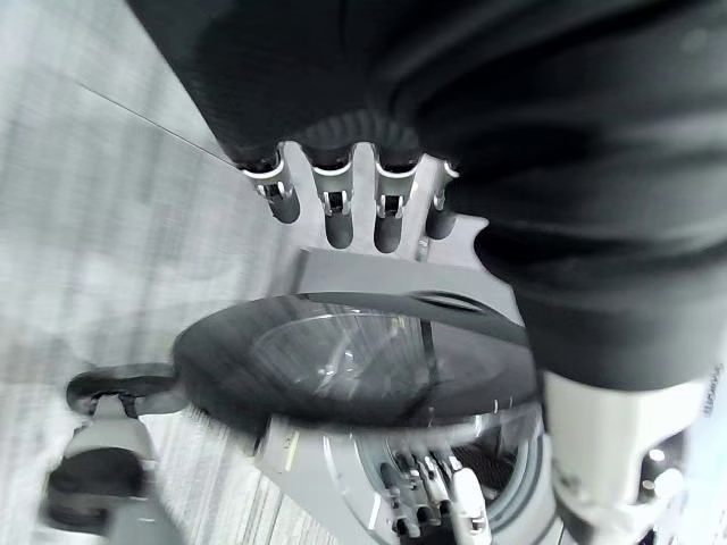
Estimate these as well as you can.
Does the spot at pixel (347, 77) lie farther from the camera than the spot at pixel (147, 269)?
A) Yes B) No
=> B)
what depth is the spot at pixel (227, 281) at
A) 130 cm B) 224 cm C) 386 cm D) 75 cm
=> D)
Could you check which is nearer to the camera, the spot at pixel (30, 419) or the spot at pixel (543, 268)?
A) the spot at pixel (30, 419) B) the spot at pixel (543, 268)
=> B)
please estimate depth for the spot at pixel (515, 486)
A) 31 cm B) 81 cm C) 50 cm
=> C)
